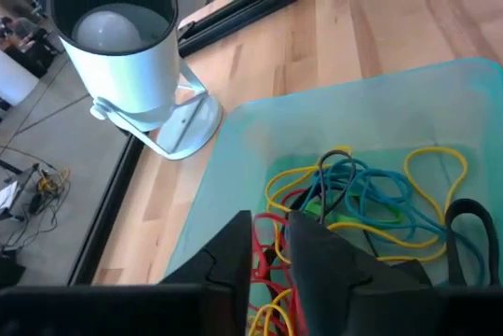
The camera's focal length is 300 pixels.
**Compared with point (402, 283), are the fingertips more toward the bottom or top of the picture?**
top

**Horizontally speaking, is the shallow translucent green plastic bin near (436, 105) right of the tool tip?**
yes

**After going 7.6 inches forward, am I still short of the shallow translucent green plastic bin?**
no

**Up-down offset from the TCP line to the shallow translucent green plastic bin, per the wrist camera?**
up: 1.1 inches

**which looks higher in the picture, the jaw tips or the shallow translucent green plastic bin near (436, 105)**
the shallow translucent green plastic bin near (436, 105)

